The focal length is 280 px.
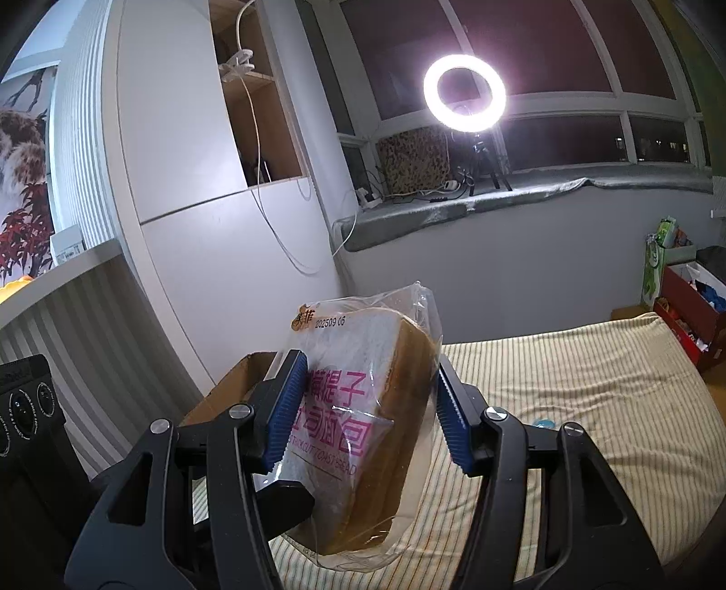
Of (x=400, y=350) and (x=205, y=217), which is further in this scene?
(x=205, y=217)

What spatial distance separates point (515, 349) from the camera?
402 mm

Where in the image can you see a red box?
(694,309)

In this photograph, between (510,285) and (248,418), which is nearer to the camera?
(248,418)

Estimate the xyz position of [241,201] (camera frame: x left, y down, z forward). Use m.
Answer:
(0.289, -0.201, 0.594)

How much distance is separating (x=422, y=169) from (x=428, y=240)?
2.364ft

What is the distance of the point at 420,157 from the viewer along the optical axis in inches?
53.00

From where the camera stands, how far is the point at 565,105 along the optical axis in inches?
38.39

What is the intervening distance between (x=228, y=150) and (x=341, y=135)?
0.71 metres

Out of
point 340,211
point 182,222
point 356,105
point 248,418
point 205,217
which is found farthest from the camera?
point 356,105

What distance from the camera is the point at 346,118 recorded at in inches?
54.61

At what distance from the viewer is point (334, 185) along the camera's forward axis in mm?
997

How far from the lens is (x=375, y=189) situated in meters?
1.47

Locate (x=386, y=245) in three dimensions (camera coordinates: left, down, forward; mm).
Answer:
(-72, -133, 890)

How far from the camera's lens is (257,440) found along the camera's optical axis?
65mm

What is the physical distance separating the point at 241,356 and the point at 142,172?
1.399 feet

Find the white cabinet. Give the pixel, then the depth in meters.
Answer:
[190, 181], 0.460 meters

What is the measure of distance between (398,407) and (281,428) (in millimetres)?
37

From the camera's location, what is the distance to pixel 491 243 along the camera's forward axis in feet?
2.52
